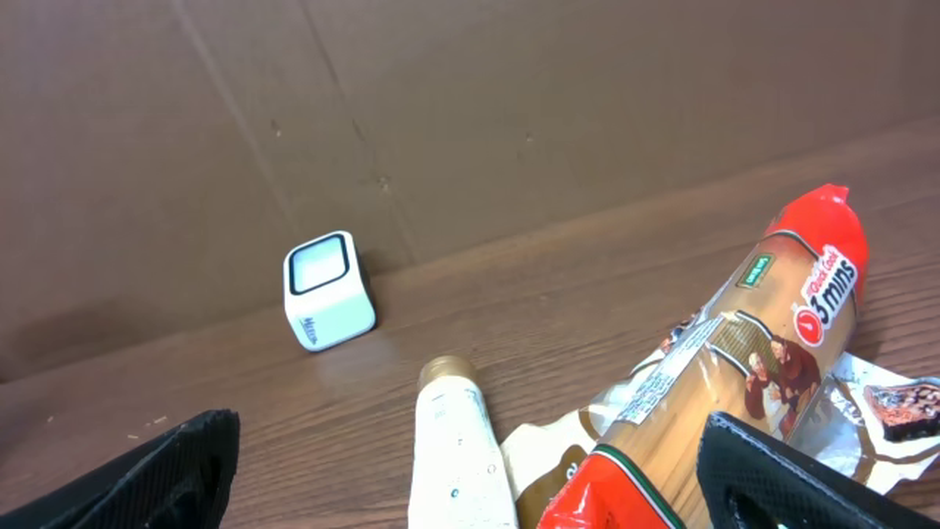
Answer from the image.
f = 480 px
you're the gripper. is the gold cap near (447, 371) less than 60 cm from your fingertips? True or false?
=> true
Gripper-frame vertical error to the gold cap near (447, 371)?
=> 14.6 cm down
